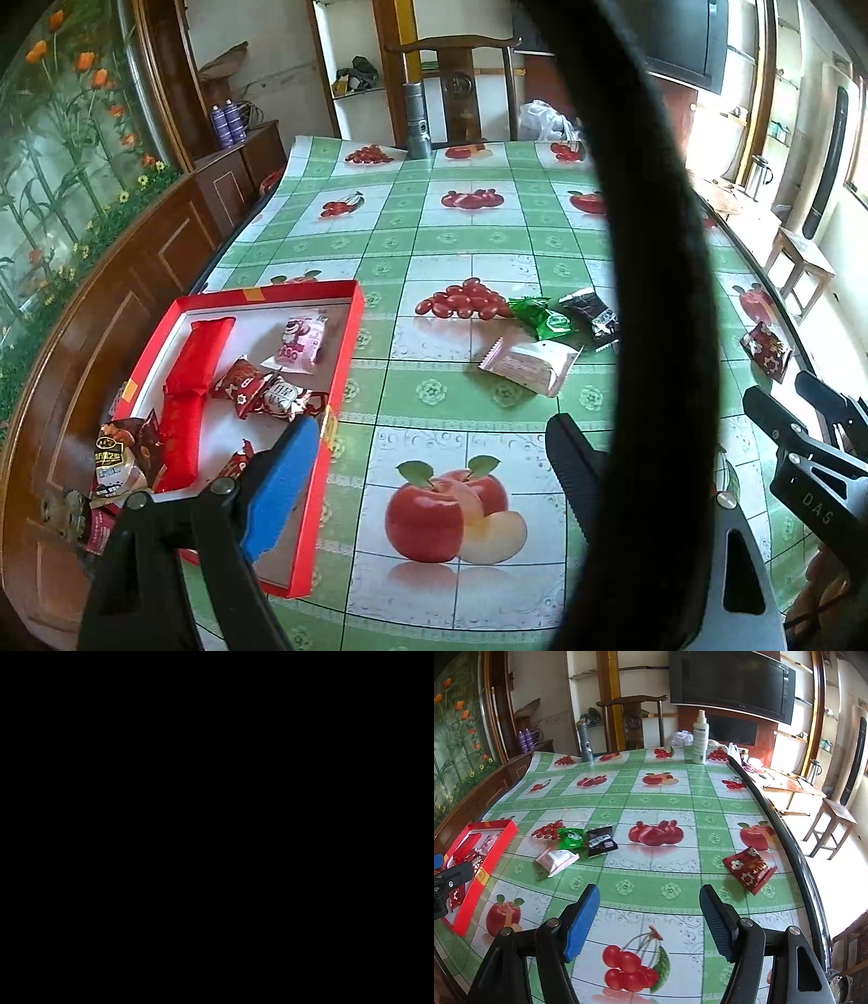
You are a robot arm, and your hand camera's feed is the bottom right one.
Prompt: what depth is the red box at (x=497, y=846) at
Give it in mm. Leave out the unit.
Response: 243

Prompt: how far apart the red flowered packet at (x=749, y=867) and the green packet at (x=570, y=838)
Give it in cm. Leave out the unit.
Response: 25.9

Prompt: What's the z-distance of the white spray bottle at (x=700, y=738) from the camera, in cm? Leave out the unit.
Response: 47.0

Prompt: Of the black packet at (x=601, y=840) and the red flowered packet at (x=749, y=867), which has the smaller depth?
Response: red flowered packet

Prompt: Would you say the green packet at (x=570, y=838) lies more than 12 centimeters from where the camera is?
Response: yes

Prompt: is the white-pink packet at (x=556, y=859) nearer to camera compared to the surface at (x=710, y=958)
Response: no

